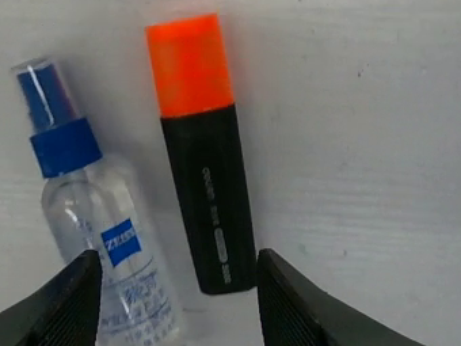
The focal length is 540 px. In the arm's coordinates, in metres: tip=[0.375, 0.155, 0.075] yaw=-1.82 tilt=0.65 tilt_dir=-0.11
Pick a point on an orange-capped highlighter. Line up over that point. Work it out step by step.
Orange-capped highlighter: at (187, 49)
Spot straight below the gripper: (194, 202)
Error right in the image ≈ -0.002 m
Error up in the image ≈ 0.055 m
Image right, in the arm's axes = (cos(yaw), sin(yaw)) = (cos(-1.82), sin(-1.82)) = (-0.247, -0.969)
Image up, in the arm's axes = (-sin(yaw), cos(yaw)) = (0.969, -0.247)
Move = error right · image right + error up · image up = -0.002 · (-0.247, -0.969) + 0.055 · (0.969, -0.247) = (0.054, -0.012) m
Target = tip + move = (0.375, 0.155) + (0.054, -0.012) = (0.429, 0.143) m
Length of the move = √(0.054² + (-0.012)²) = 0.055 m
Lined up before the move (within 0.02 m)? 0.055 ≥ 0.02, so no
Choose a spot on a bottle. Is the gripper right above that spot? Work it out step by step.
Bottle: at (90, 198)
Spot straight below the gripper: (194, 202)
Error right in the image ≈ -0.036 m
Error up in the image ≈ 0.003 m
Image right, in the arm's axes = (cos(yaw), sin(yaw)) = (cos(-1.82), sin(-1.82)) = (-0.247, -0.969)
Image up, in the arm's axes = (-sin(yaw), cos(yaw)) = (0.969, -0.247)
Move = error right · image right + error up · image up = -0.036 · (-0.247, -0.969) + 0.003 · (0.969, -0.247) = (0.012, 0.034) m
Target = tip + move = (0.375, 0.155) + (0.012, 0.034) = (0.387, 0.189) m
Length of the move = √(0.012² + 0.034²) = 0.036 m
Lined up (within 0.02 m)? 0.036 ≥ 0.02, so no
